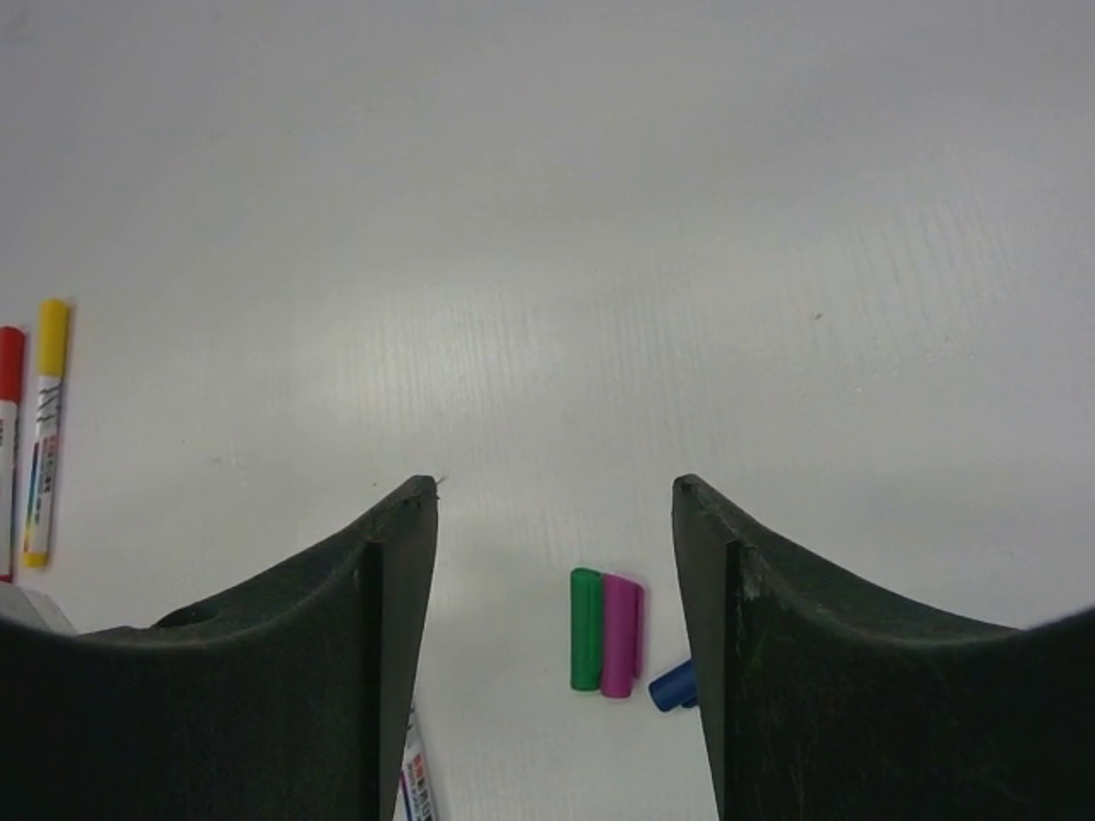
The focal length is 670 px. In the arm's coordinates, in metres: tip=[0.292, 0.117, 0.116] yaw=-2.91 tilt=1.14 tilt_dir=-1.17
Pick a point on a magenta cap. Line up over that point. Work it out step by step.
Magenta cap: at (621, 671)
Where the gripper would land: (656, 518)
Error right in the picture ≈ -0.013 m
Error up in the picture ≈ -0.052 m
Picture right, in the arm's axes = (cos(yaw), sin(yaw)) = (cos(-2.91), sin(-2.91)) = (-0.973, -0.230)
Picture up, in the arm's axes = (-sin(yaw), cos(yaw)) = (0.230, -0.973)
Move = error right × picture right + error up × picture up = -0.013 × (-0.973, -0.230) + (-0.052) × (0.230, -0.973) = (0.001, 0.054) m
New position = tip + move = (0.292, 0.117) + (0.001, 0.054) = (0.293, 0.171) m
Length of the move = √(0.001² + 0.054²) = 0.054 m
Lined up before moving (within 0.02 m)? 0.054 ≥ 0.02, so no
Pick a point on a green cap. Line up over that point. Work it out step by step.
Green cap: at (587, 599)
Where the gripper would land: (656, 518)
Error right in the picture ≈ -0.024 m
Error up in the picture ≈ -0.028 m
Picture right, in the arm's axes = (cos(yaw), sin(yaw)) = (cos(-2.91), sin(-2.91)) = (-0.973, -0.230)
Picture up, in the arm's axes = (-sin(yaw), cos(yaw)) = (0.230, -0.973)
Move = error right × picture right + error up × picture up = -0.024 × (-0.973, -0.230) + (-0.028) × (0.230, -0.973) = (0.017, 0.033) m
New position = tip + move = (0.292, 0.117) + (0.017, 0.033) = (0.309, 0.150) m
Length of the move = √(0.017² + 0.033²) = 0.037 m
Lined up before moving (within 0.02 m)? 0.037 ≥ 0.02, so no
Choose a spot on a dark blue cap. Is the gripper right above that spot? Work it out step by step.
Dark blue cap: at (671, 691)
Where the gripper would land: (656, 518)
Error right in the picture ≈ 0.004 m
Error up in the picture ≈ -0.058 m
Picture right, in the arm's axes = (cos(yaw), sin(yaw)) = (cos(-2.91), sin(-2.91)) = (-0.973, -0.230)
Picture up, in the arm's axes = (-sin(yaw), cos(yaw)) = (0.230, -0.973)
Move = error right × picture right + error up × picture up = 0.004 × (-0.973, -0.230) + (-0.058) × (0.230, -0.973) = (-0.017, 0.056) m
New position = tip + move = (0.292, 0.117) + (-0.017, 0.056) = (0.275, 0.173) m
Length of the move = √((-0.017)² + 0.056²) = 0.059 m
Lined up (within 0.02 m)? 0.059 ≥ 0.02, so no
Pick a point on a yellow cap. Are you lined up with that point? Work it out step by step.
Yellow cap: at (55, 308)
Where the gripper would land: (656, 518)
Error right in the picture ≈ -0.319 m
Error up in the picture ≈ 0.119 m
Picture right, in the arm's axes = (cos(yaw), sin(yaw)) = (cos(-2.91), sin(-2.91)) = (-0.973, -0.230)
Picture up, in the arm's axes = (-sin(yaw), cos(yaw)) = (0.230, -0.973)
Move = error right × picture right + error up × picture up = -0.319 × (-0.973, -0.230) + 0.119 × (0.230, -0.973) = (0.338, -0.042) m
New position = tip + move = (0.292, 0.117) + (0.338, -0.042) = (0.630, 0.075) m
Length of the move = √(0.338² + (-0.042)²) = 0.341 m
Lined up (within 0.02 m)? 0.341 ≥ 0.02, so no
